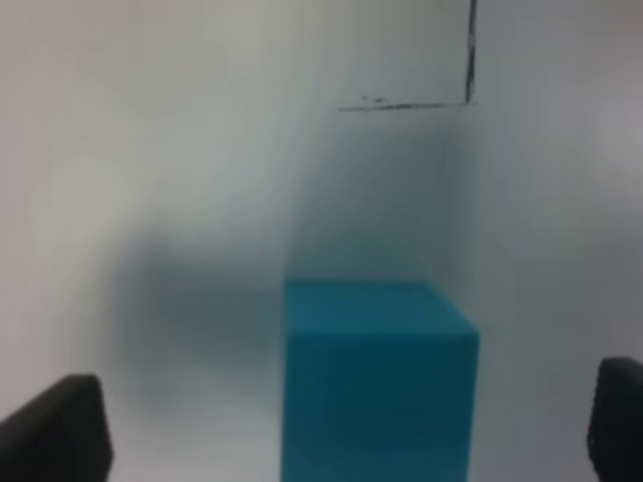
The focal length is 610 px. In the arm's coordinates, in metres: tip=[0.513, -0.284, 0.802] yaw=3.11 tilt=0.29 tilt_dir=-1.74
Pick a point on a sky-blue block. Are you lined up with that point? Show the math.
Sky-blue block: at (383, 355)
Spot straight below the gripper: (334, 387)
Gap right in the picture ~ 0.010 m
Gap up in the picture ~ 0.006 m
Picture right, in the arm's axes = (cos(yaw), sin(yaw)) = (cos(3.11), sin(3.11)) = (-1.000, 0.032)
Picture up, in the arm's axes = (-sin(yaw), cos(yaw)) = (-0.032, -1.000)
Move = gap right * picture right + gap up * picture up = 0.010 * (-1.000, 0.032) + 0.006 * (-0.032, -1.000) = (-0.010, -0.006) m
Target = tip + move = (0.513, -0.284) + (-0.010, -0.006) = (0.503, -0.290) m
Length of the move = sqrt((-0.010)**2 + (-0.006)**2) = 0.012 m
Lined up (within 0.02 m)? 0.012 < 0.02, so yes
